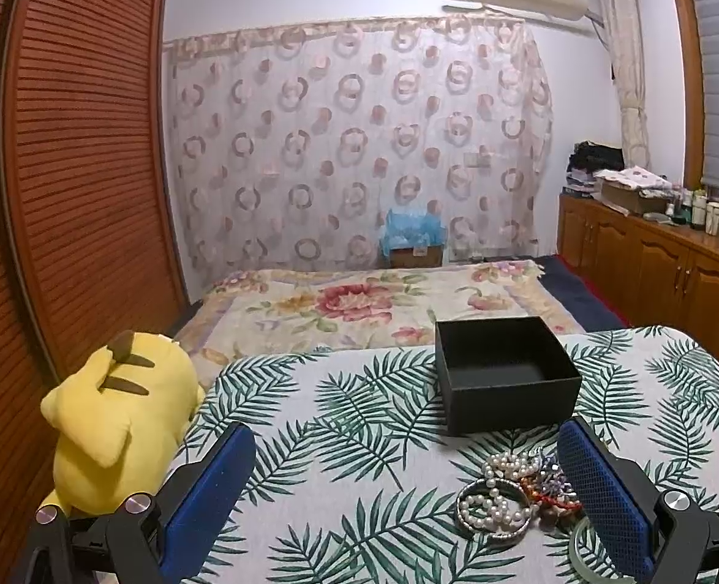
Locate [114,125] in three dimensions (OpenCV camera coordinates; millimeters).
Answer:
(-740, -499, 866)

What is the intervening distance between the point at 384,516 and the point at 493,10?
253.4 centimetres

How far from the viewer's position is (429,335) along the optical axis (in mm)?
1059

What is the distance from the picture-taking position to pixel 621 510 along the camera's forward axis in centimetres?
5.8

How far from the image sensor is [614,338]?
1.428ft

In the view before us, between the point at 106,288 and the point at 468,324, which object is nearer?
the point at 468,324

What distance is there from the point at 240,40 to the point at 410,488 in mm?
2377

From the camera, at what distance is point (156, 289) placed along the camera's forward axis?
1.150 metres

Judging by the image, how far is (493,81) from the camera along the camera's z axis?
1897 mm

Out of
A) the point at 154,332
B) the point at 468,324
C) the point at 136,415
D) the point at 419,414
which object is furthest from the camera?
the point at 154,332

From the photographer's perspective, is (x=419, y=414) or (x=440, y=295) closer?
(x=419, y=414)

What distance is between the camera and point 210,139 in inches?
78.95

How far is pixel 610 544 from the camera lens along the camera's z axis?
0.058 meters

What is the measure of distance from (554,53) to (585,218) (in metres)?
1.110

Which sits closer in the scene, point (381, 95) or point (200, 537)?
point (200, 537)

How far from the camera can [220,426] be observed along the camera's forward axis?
0.369m

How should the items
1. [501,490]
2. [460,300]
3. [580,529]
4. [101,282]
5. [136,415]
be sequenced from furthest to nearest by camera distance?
[460,300] → [101,282] → [136,415] → [501,490] → [580,529]

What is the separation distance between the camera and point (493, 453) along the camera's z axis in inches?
11.83

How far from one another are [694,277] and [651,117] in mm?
1165

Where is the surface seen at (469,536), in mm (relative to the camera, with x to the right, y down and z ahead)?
(76, 180, 226)

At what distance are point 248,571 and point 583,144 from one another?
2.463 meters

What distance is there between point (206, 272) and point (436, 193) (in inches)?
60.03

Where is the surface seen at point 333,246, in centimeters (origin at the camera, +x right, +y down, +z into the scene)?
(-15.9, -27.5, 226.7)
